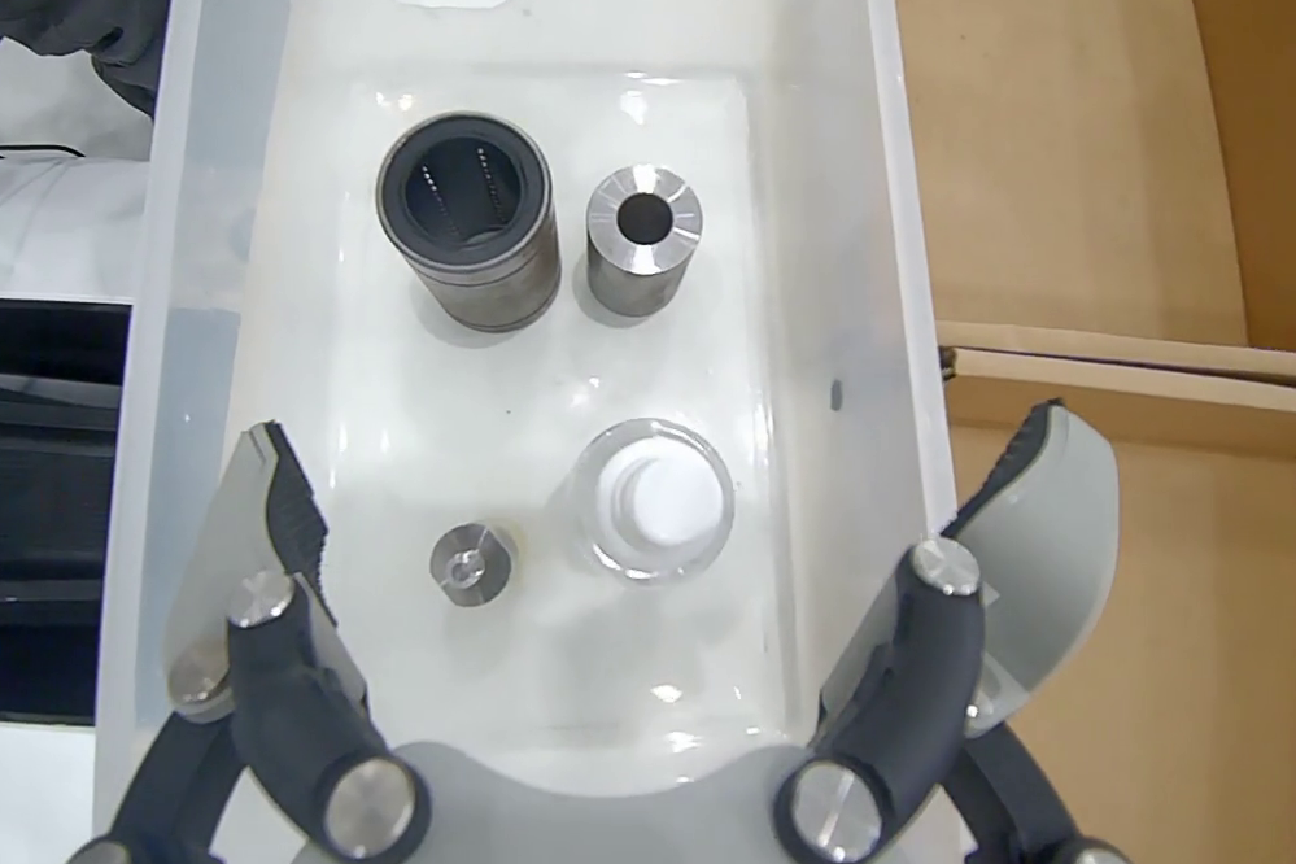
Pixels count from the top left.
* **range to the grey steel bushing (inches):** 8
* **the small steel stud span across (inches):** 1
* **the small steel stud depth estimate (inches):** 7
